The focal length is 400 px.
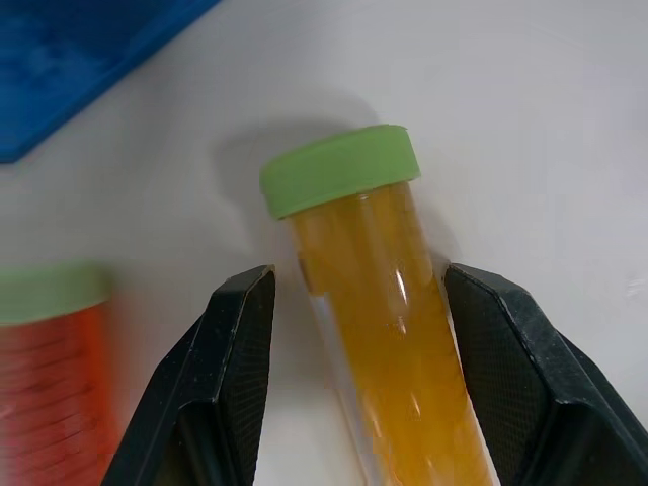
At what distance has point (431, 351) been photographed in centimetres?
8.9

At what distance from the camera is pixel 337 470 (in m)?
0.102

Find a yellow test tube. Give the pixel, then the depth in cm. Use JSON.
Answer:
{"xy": [390, 324], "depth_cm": 8.7}

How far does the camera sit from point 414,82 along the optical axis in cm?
10.0

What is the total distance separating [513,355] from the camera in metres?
0.067

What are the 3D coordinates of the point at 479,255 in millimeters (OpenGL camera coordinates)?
(38, -3, -98)

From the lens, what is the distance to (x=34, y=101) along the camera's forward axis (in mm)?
104

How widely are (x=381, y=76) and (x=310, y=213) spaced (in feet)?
0.138

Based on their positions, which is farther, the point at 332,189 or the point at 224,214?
the point at 224,214

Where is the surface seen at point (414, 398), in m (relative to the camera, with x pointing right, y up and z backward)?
(0.020, -0.034, -0.089)

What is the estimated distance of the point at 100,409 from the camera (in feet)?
0.343

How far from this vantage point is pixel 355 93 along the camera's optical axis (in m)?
0.102

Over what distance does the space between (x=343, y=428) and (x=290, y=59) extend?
0.315 ft

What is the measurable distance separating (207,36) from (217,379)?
0.292 ft

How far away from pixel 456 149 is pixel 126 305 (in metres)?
0.097

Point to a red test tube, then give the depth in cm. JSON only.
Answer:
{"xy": [46, 366], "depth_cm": 9.6}

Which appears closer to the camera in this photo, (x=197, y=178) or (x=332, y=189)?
(x=332, y=189)

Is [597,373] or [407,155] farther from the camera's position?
[407,155]

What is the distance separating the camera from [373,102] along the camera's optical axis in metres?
0.101
